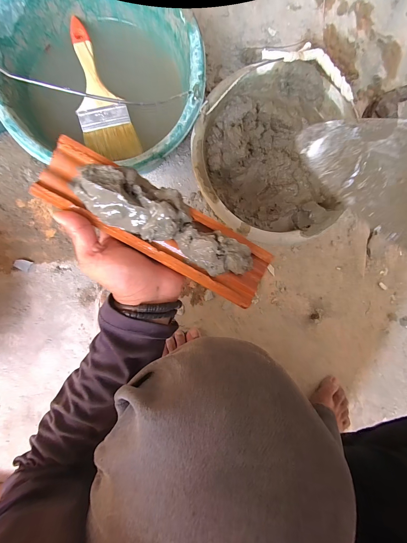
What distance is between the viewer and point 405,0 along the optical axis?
551mm

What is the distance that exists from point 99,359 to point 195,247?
139mm

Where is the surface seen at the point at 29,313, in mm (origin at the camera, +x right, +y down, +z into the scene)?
(-328, 78, 456)

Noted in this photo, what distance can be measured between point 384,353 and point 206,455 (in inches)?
23.22

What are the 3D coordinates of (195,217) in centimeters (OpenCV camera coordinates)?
(-0.8, -5.3, 23.8)

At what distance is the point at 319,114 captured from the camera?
36.5cm

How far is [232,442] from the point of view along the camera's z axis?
104 mm

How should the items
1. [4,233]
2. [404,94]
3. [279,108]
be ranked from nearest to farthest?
[279,108], [4,233], [404,94]

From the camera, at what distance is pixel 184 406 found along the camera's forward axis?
11.6 centimetres

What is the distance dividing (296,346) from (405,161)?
1.349 feet

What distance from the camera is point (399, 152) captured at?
175 millimetres

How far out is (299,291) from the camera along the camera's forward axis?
0.514 meters

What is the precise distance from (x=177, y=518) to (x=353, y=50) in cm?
80.1

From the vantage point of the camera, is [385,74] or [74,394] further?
[385,74]

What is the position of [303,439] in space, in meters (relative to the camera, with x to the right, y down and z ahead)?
(0.044, 0.074, 0.106)

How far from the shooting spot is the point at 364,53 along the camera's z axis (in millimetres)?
540

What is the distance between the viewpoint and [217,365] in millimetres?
133

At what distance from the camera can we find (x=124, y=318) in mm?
218

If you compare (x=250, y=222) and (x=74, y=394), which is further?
(x=250, y=222)

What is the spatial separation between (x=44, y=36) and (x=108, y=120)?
13.6cm

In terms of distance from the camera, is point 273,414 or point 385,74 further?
point 385,74

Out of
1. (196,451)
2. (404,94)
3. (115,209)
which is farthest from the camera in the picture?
(404,94)

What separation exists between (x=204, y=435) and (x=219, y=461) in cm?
1.1
